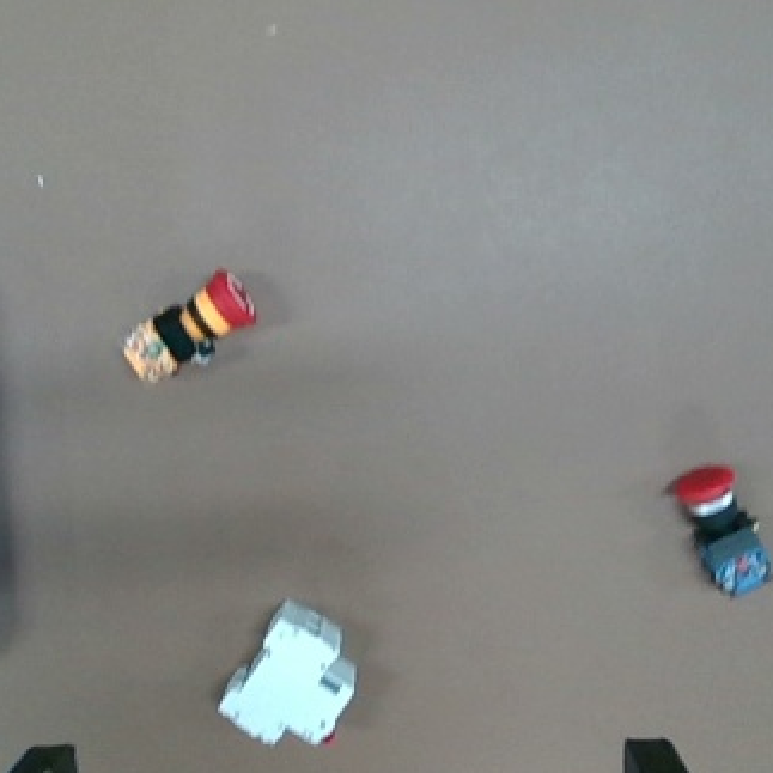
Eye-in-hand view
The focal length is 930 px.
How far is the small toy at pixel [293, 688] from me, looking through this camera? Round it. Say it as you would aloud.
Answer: fifty-eight centimetres
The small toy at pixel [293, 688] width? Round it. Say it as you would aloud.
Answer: six centimetres
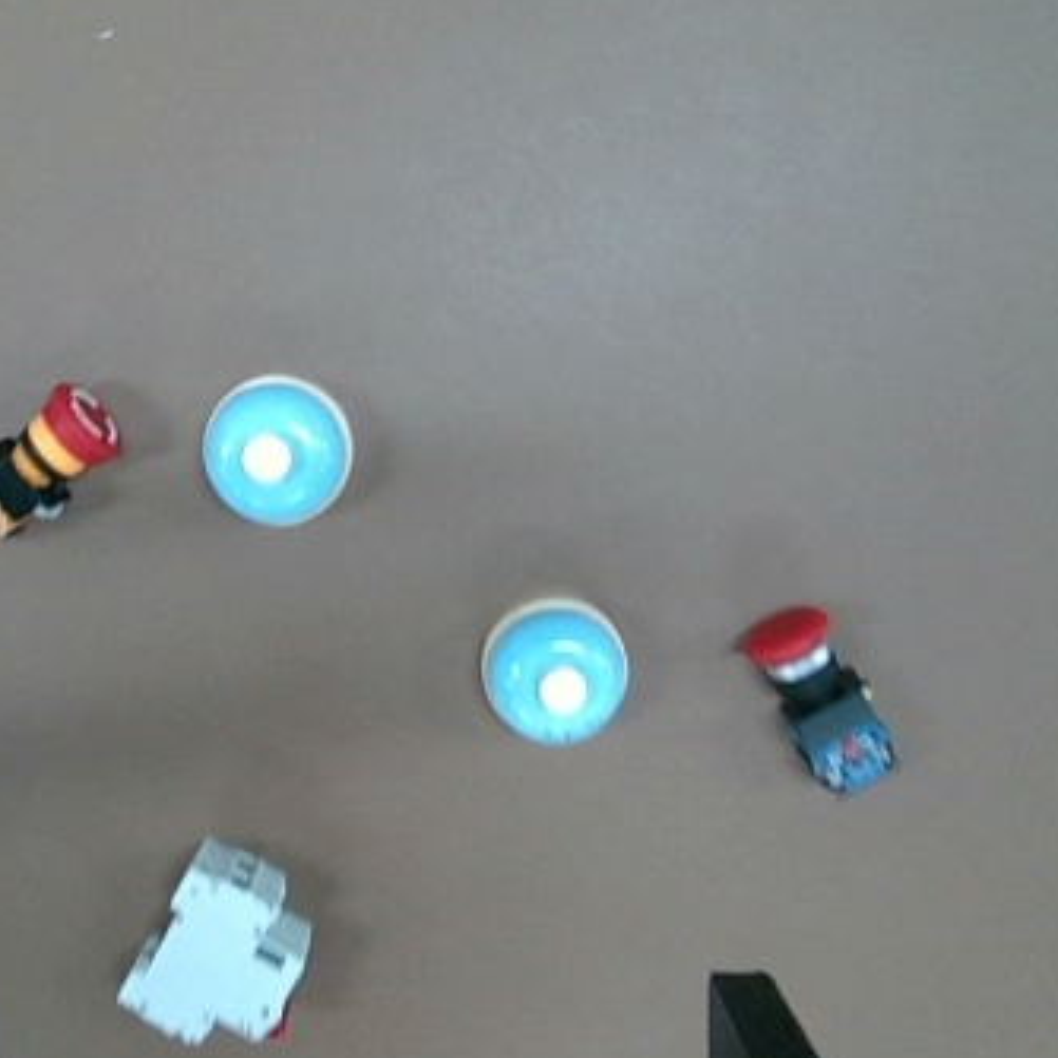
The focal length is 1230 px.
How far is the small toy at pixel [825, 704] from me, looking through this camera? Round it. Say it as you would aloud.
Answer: fifty-three centimetres
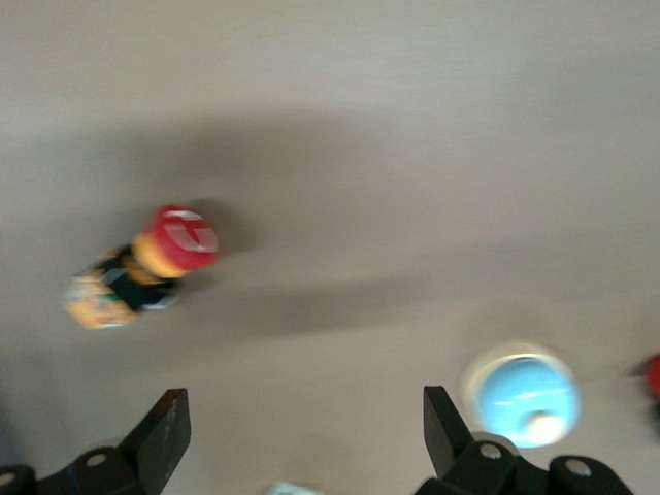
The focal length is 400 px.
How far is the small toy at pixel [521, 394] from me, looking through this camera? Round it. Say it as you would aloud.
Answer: twenty-four centimetres
